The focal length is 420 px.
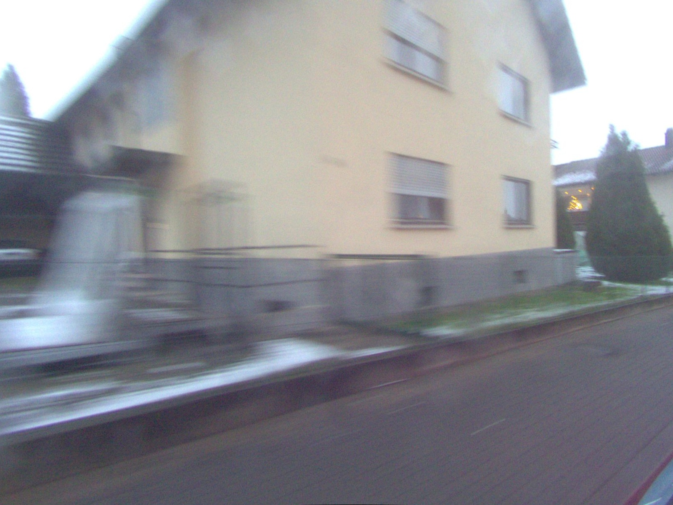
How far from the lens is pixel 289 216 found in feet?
22.6

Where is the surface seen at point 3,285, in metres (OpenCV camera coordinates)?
(-1.86, 0.18, 2.43)

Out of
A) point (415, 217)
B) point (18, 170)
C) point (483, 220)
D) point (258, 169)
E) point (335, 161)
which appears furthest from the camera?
point (18, 170)

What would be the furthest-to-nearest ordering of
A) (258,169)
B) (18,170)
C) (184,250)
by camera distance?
(18,170) → (184,250) → (258,169)

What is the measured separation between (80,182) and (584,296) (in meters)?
13.4

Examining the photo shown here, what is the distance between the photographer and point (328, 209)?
6.44 m

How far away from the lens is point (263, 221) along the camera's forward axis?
7.49m

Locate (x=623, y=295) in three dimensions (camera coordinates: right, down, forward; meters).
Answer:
(6.79, 0.98, 9.60)

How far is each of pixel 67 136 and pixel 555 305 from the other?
1835cm

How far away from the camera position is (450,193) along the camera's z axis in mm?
8822

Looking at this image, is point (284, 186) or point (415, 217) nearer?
point (284, 186)

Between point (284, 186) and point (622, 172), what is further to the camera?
point (622, 172)

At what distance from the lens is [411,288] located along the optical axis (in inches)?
308

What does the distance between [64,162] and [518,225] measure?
52.5 feet

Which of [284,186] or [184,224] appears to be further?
[184,224]

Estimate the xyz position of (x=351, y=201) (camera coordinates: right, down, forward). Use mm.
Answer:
(256, -800, 6783)

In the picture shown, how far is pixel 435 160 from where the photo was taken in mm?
8467

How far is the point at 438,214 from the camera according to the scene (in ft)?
30.0

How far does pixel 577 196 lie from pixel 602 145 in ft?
59.4

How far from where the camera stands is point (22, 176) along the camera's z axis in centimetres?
1608

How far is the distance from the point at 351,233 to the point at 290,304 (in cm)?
152

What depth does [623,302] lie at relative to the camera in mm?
8533

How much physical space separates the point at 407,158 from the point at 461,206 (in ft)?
6.57
